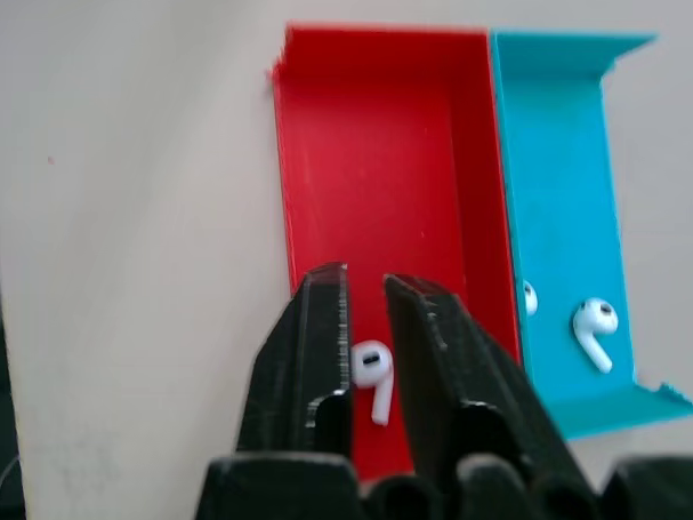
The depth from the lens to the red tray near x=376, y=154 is 17 cm.
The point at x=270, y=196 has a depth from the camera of 17 cm.
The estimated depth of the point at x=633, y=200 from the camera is 19 cm.
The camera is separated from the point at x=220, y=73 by 17 cm.
